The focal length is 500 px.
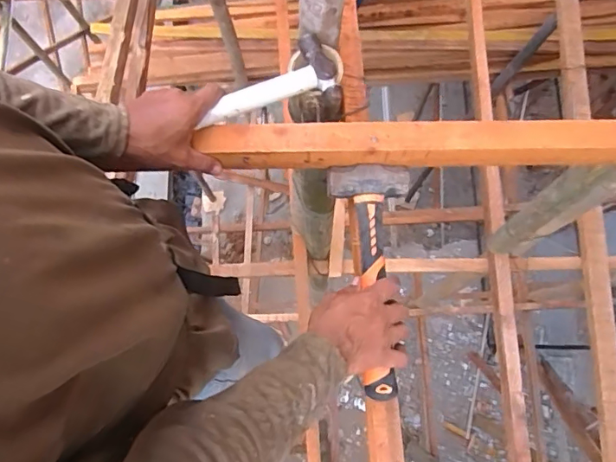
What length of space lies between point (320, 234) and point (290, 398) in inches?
32.89

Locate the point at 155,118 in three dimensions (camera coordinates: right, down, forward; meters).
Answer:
(-0.168, -0.124, 0.549)

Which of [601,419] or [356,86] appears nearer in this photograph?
[356,86]

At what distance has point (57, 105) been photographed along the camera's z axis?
494mm

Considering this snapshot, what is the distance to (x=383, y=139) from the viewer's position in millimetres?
611

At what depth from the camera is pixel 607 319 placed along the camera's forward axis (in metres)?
1.460

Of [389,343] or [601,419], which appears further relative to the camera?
[601,419]

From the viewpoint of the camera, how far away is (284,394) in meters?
0.464

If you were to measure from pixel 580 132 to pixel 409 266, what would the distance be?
98.4 centimetres

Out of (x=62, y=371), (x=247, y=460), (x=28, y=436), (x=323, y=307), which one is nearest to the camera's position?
(x=28, y=436)

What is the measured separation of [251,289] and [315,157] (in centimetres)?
103.5

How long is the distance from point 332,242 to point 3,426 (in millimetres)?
1342

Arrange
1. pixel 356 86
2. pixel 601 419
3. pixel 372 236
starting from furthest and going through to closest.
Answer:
pixel 601 419 > pixel 356 86 > pixel 372 236

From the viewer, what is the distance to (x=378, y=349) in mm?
574

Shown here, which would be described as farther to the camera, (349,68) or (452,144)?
(349,68)

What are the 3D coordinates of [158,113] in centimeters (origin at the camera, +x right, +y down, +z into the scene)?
(-16.5, -13.0, 55.2)

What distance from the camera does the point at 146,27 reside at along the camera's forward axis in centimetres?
174.4

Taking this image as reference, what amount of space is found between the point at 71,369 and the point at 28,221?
7.7cm

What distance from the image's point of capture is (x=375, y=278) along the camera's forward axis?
2.040ft

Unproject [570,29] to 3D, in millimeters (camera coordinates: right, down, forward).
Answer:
(943, -722, 1787)

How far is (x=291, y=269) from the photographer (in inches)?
62.50

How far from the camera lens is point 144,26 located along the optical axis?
174.2cm

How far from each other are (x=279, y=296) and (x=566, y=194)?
87.7cm
